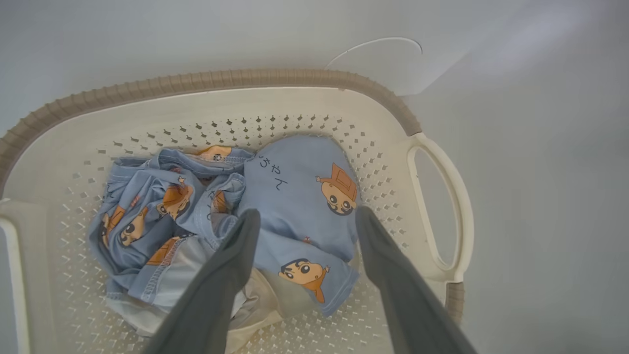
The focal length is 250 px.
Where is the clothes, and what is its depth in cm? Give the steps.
Position in the image: (300, 196)
Edges: (296, 283), (299, 134)
Size in the image = √((299 - 296)² + (283 - 134)²) = 149 px
Actual size ≈ 12.8 cm
Depth = focal length · actual size / size in the image = 250 · 12.8 / 149 = 21.5 cm
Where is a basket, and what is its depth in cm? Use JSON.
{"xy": [196, 81], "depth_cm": 16.7}
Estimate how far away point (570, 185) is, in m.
0.380
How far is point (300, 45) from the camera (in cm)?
18.2
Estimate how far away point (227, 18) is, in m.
0.143
